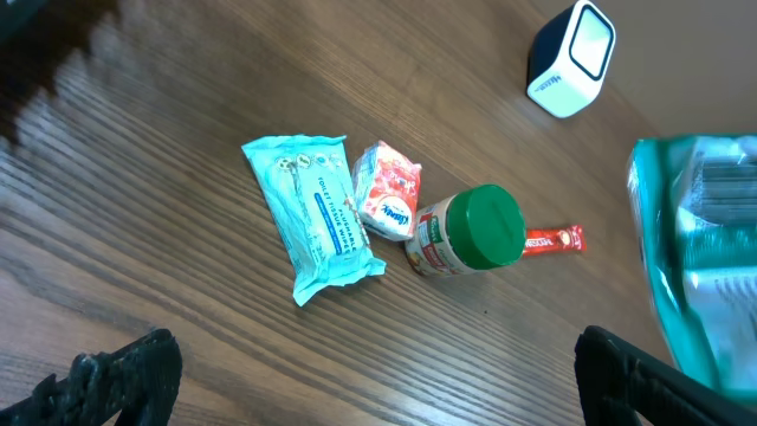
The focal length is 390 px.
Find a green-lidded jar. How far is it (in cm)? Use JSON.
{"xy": [468, 228], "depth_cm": 28.3}
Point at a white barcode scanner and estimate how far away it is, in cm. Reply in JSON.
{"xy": [574, 42], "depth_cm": 48.5}
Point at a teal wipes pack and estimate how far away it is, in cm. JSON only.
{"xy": [298, 163], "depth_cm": 28.4}
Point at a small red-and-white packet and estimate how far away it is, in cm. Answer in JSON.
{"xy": [385, 173], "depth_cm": 31.8}
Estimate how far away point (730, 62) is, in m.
0.59
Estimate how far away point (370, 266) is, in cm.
29.3
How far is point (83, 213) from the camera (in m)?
0.23
